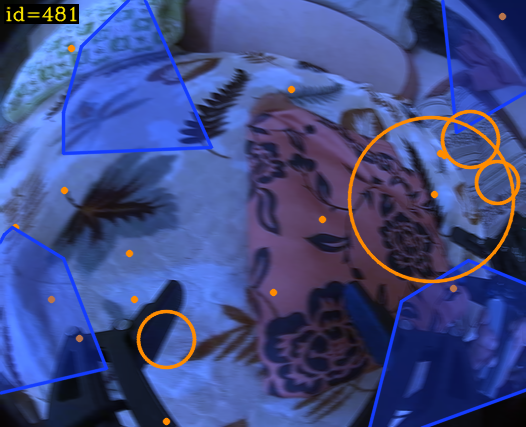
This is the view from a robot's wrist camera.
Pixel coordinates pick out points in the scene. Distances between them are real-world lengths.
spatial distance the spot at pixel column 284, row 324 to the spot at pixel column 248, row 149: 15.9 centimetres
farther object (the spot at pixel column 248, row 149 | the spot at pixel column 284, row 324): the spot at pixel column 248, row 149
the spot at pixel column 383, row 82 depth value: 44.8 centimetres
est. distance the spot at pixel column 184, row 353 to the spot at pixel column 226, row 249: 9.4 centimetres
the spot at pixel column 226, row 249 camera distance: 16.8 centimetres
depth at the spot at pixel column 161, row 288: 14.1 centimetres
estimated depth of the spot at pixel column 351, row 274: 13.3 centimetres
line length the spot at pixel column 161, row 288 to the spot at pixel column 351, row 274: 14.6 centimetres
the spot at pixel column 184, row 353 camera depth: 12.2 centimetres
